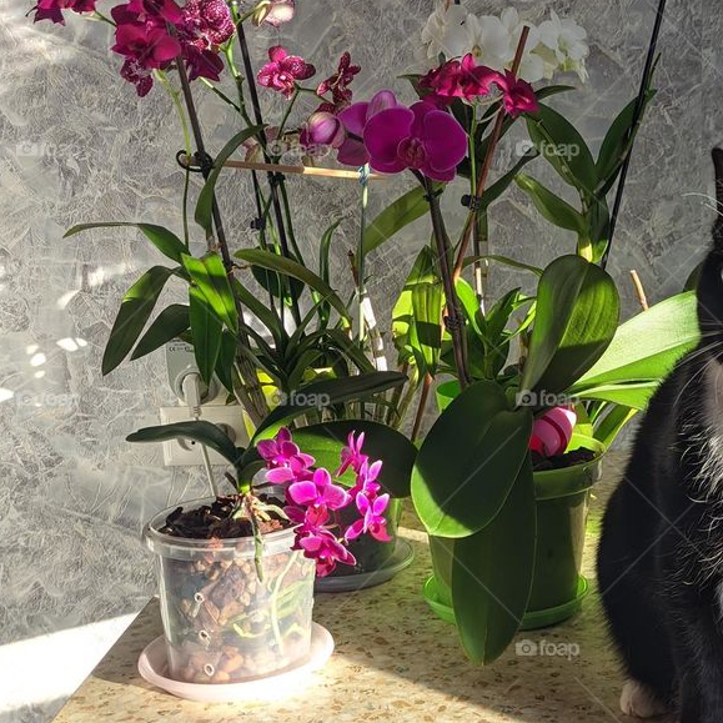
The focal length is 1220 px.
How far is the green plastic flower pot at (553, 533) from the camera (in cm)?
111.7
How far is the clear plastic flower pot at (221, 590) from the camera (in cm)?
97.0
